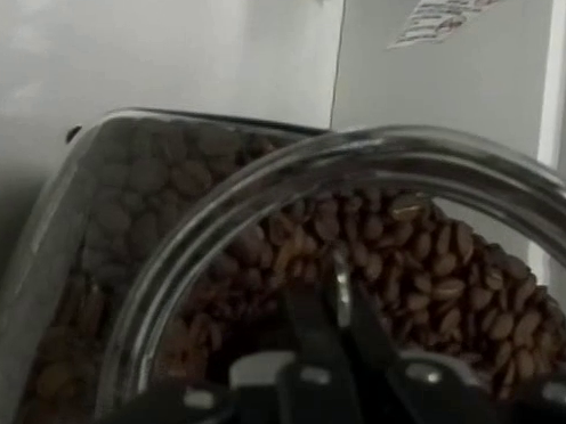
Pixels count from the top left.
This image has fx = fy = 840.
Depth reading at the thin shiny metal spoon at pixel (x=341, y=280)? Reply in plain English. About 16.6 cm from the camera.
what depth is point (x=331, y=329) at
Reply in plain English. The camera is 14.7 cm from point (x=331, y=329).
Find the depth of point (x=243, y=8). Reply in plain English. Somewhere near 36.6 cm.
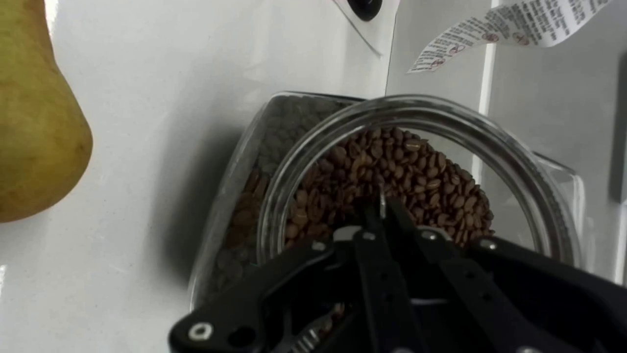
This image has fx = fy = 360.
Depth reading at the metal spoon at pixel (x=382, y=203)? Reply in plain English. About 16.9 cm from the camera.
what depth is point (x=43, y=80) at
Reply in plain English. The camera is 13.7 cm from point (x=43, y=80).
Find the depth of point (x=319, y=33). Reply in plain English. Somewhere near 31.4 cm.
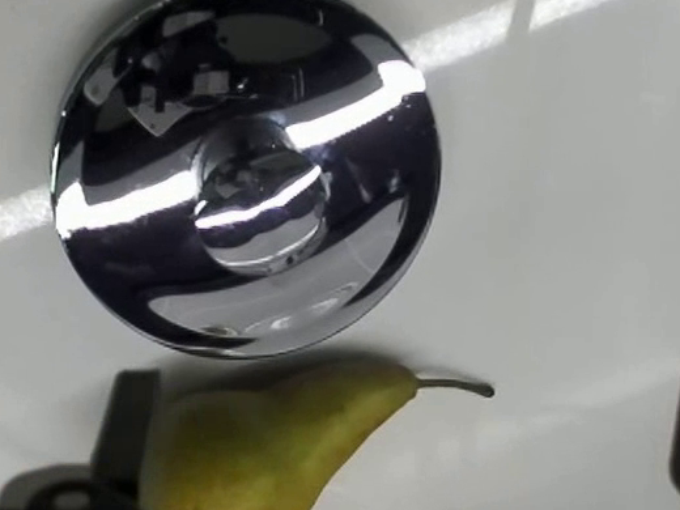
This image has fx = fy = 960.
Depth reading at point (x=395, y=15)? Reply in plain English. About 31.7 cm from the camera.
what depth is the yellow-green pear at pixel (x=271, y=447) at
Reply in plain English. The camera is 31.5 cm from the yellow-green pear at pixel (x=271, y=447).
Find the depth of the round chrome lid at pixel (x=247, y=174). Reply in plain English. Somewhere near 30.6 cm.
